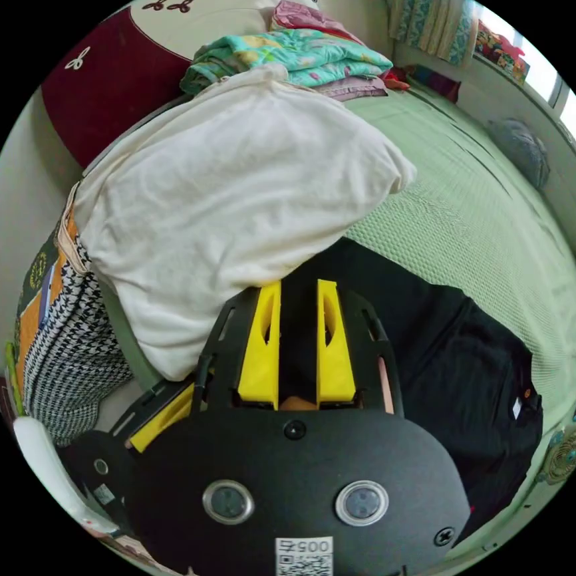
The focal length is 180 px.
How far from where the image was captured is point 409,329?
0.146 meters

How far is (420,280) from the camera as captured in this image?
0.159 m

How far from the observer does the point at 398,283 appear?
0.528ft

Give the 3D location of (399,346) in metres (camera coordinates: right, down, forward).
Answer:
(0.100, 0.054, 0.144)

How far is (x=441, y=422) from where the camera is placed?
0.364 ft

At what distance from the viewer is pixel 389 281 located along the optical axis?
0.531 ft

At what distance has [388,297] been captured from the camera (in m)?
0.156

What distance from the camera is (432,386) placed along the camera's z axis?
0.418ft

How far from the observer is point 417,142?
24.9 centimetres

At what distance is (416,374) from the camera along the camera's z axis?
13.5 centimetres

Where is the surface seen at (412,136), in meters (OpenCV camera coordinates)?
(0.260, -0.327, 0.258)
